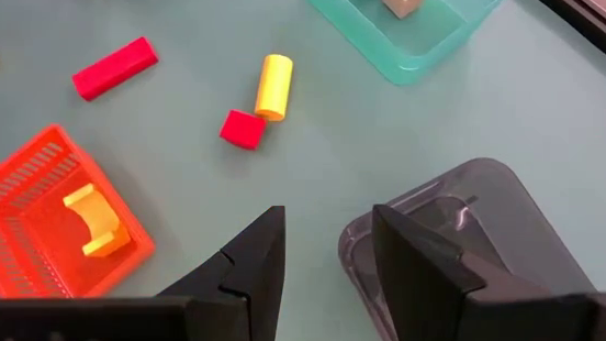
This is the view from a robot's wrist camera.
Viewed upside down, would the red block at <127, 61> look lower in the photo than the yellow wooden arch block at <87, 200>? yes
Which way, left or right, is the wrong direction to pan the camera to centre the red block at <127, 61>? right
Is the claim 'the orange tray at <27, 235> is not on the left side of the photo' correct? no
